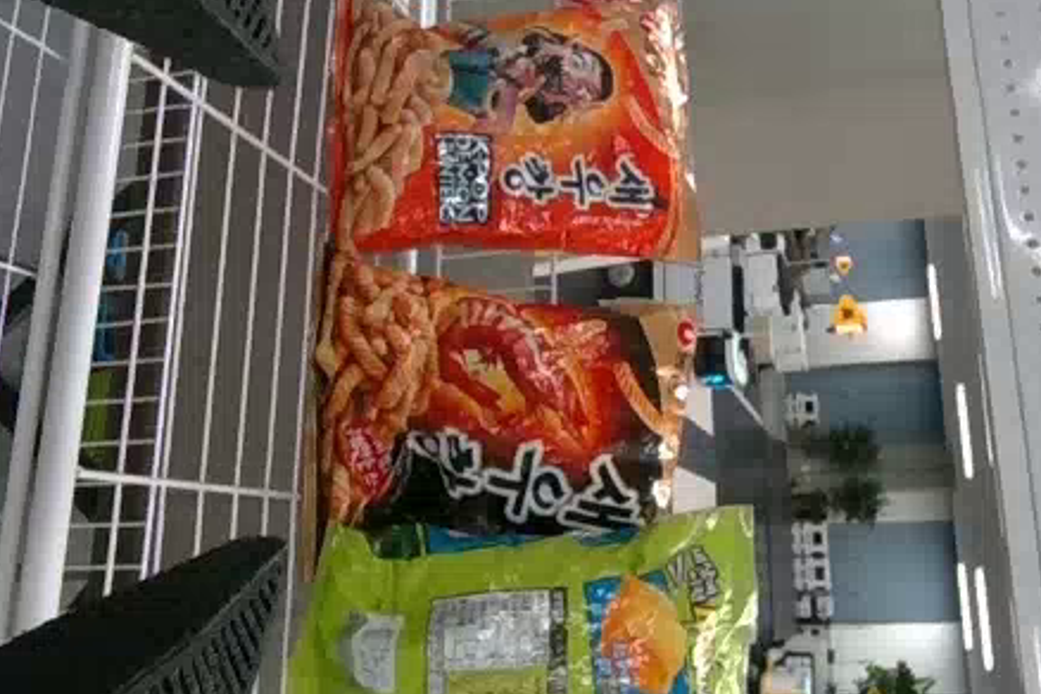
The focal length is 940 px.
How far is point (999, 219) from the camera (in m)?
0.526
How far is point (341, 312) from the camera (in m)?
0.485
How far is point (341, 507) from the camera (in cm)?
45.5
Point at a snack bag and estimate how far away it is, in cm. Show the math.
Position in the image: (535, 680)
Edge pixels: (290, 692), (744, 673)
Apparent size = √((744 - 290)² + (692 - 673)²) = 454 px
Actual size ≈ 22.8 cm
Depth = focal length · actual size / apparent size = 940 · 22.8 / 454 = 47.2 cm
